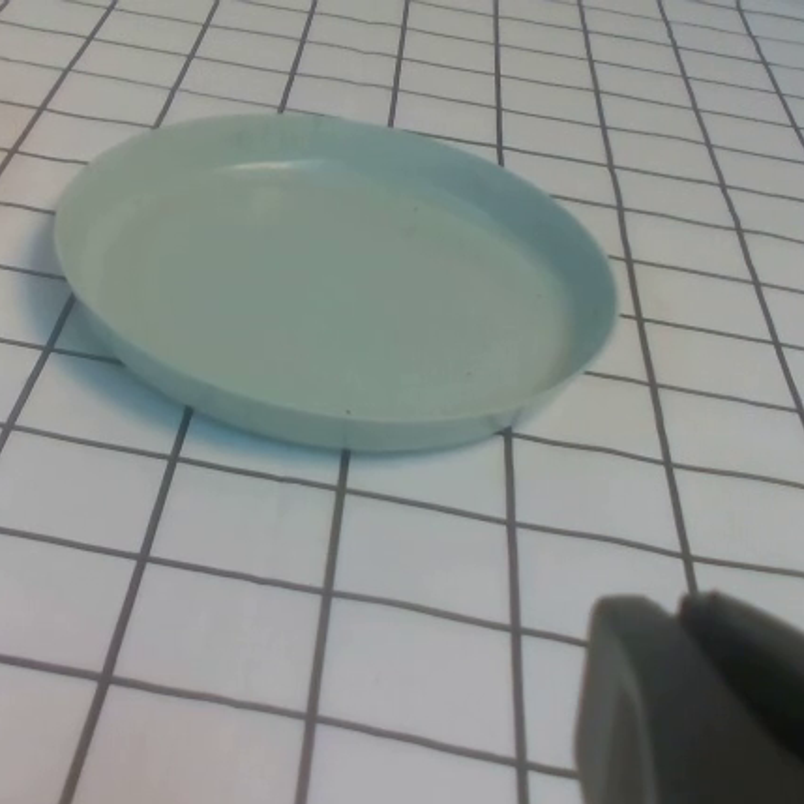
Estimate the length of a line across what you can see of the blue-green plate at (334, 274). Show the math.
Actual span ≈ 18.7 cm
Opposite edges: (54, 228), (607, 338)
Span in the image = √((607 − 54)² + (338 − 228)²) = 564 px
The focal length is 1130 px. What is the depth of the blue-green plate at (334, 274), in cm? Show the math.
Depth = focal length × actual span ÷ span in the image = 1130 × 18.7 ÷ 564 = 37.5 cm
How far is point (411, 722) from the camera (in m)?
0.27
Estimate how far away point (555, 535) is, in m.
0.33
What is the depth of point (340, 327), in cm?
38.9
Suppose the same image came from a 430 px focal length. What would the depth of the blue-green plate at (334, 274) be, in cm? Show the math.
Depth = focal length × actual span ÷ span in the image = 430 × 18.7 ÷ 564 = 14.3 cm
